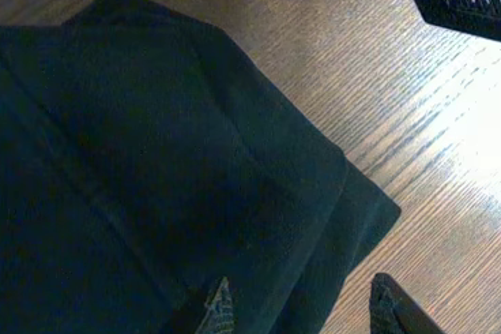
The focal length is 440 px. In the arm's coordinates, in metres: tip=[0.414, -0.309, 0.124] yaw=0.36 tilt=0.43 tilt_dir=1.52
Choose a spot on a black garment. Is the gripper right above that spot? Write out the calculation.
Black garment: pixel (105, 175)
Spot straight below the gripper: (264, 202)
Gap right in the image ≈ -0.066 m
Gap up in the image ≈ 0.012 m
Image right, in the arm's axes = (cos(yaw), sin(yaw)) = (cos(0.36), sin(0.36)) = (0.936, 0.352)
Image up, in the arm's axes = (-sin(yaw), cos(yaw)) = (-0.352, 0.936)
Move = gap right × image right + gap up × image up = -0.066 × (0.936, 0.352) + 0.012 × (-0.352, 0.936) = (-0.066, -0.012) m
New position = tip + move = (0.414, -0.309) + (-0.066, -0.012) = (0.348, -0.321) m
Length of the move = √((-0.066)² + (-0.012)²) = 0.067 m
Lined up (within 0.02 m)? 0.067 ≥ 0.02, so no
